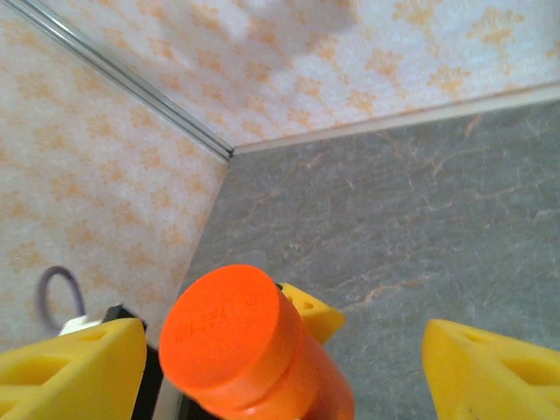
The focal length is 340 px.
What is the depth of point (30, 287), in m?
0.615
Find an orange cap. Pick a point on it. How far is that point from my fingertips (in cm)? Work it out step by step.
Where the fingertips would meet: at (284, 335), depth ≈ 9.3 cm
Orange cap: at (232, 330), depth ≈ 11.8 cm
Ahead = object depth − fingertip depth = 11.8 − 9.3 = 2.5 cm
Right of the fingertips ≈ -1.8 cm
Down from the fingertips ≈ 0.7 cm
Distance = √(ahead² + right² + down²) = √(2.5² + (-1.8)² + 0.7²) = 3.2 cm
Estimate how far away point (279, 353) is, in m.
0.116
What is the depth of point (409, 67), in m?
0.492
